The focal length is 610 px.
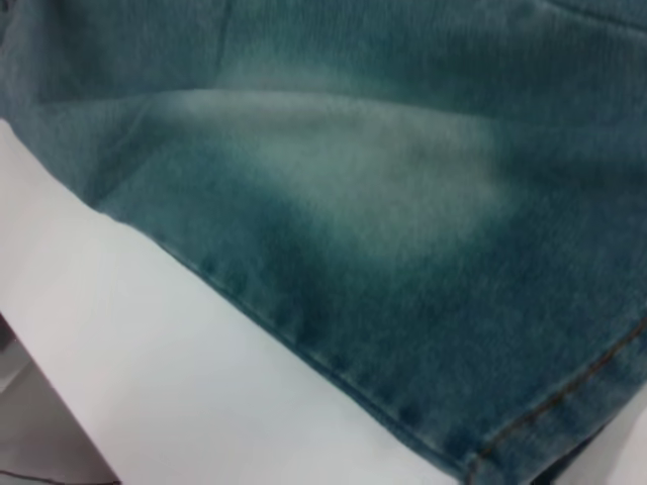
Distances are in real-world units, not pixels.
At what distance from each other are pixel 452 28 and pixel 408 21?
23 mm

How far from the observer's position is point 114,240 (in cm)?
34.4

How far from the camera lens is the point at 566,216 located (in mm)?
235

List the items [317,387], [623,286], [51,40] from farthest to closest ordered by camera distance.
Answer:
[51,40]
[317,387]
[623,286]

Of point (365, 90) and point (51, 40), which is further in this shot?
point (51, 40)

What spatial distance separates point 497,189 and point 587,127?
0.040 m

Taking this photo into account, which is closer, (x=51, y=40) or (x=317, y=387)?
(x=317, y=387)

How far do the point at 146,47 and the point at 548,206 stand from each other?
261mm

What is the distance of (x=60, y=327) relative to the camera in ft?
1.129

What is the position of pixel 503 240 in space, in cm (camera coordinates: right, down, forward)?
(6.8, -0.1, 24.2)

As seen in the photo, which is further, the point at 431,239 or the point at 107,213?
the point at 107,213

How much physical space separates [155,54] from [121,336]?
0.558ft

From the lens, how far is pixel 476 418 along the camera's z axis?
224mm

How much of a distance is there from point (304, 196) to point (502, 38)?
0.360 ft

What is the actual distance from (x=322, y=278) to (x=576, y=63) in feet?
0.446

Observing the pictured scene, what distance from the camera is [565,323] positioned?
0.223 metres

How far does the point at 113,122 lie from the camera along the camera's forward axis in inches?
13.72

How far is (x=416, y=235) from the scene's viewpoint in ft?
0.846

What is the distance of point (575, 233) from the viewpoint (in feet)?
0.758

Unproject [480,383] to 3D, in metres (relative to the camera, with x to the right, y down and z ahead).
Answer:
(0.056, 0.052, 0.228)

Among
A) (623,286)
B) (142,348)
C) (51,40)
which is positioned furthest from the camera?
(51,40)

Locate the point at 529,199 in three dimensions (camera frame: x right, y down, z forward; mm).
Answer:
(78, -18, 242)

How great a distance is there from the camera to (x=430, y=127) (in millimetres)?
267
